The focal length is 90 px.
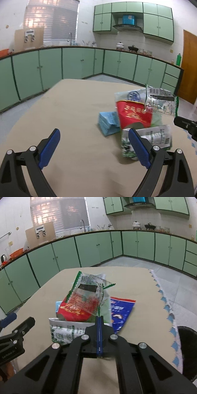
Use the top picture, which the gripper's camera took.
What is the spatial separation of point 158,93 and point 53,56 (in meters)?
1.565

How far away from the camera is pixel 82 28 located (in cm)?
200.7

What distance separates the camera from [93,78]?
226.9 centimetres

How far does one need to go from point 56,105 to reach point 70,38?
214.3 centimetres

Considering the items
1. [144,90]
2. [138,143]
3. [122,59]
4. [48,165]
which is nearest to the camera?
[138,143]

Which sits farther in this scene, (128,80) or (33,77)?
(128,80)

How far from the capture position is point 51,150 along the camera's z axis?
7.5 cm

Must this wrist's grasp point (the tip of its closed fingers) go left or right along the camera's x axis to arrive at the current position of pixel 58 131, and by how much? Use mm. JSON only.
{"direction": "left", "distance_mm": 43}

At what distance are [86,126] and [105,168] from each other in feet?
0.387

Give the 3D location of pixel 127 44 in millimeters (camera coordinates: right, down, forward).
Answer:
(867, -1620, 2338)

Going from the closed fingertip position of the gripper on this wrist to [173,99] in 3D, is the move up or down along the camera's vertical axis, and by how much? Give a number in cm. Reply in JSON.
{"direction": "up", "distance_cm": 4.1}

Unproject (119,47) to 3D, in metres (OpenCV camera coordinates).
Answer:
(0.581, -1.401, 2.256)

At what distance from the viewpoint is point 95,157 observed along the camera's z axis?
0.506 ft

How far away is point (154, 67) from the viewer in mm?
1751

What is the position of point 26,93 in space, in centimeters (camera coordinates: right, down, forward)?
(-109.9, -8.4, 110.7)

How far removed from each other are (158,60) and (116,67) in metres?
1.106

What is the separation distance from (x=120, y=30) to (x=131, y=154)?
9.892 ft

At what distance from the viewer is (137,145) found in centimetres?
8.2

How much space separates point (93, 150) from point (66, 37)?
237.6cm

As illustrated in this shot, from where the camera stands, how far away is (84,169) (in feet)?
0.418

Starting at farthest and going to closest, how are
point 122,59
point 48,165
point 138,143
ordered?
point 122,59
point 48,165
point 138,143

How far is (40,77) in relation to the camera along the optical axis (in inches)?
48.64

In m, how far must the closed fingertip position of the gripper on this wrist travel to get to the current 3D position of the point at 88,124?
0.110

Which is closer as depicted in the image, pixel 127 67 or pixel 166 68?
pixel 166 68

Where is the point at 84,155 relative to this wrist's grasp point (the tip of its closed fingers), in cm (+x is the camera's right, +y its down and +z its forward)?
(-2.1, 7.0, 2.5)

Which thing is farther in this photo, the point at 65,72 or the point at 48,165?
the point at 65,72

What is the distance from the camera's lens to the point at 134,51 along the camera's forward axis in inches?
82.56
